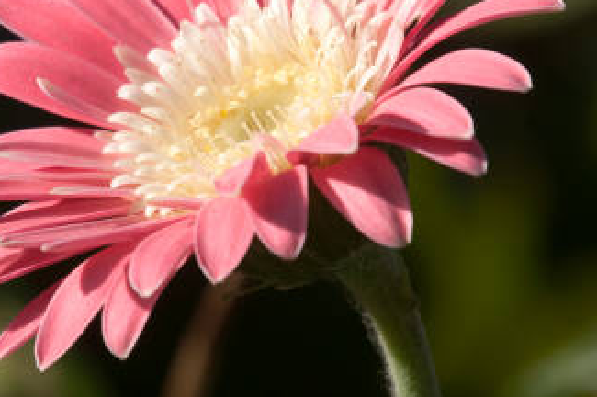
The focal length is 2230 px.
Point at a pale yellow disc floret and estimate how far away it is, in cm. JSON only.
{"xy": [245, 89], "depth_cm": 29.7}
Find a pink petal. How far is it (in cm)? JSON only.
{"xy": [15, 166], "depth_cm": 26.8}
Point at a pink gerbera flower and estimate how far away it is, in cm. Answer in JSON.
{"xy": [226, 85], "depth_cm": 29.7}
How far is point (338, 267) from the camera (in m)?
0.25
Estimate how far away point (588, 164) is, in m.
0.46
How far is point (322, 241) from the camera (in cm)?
24.7
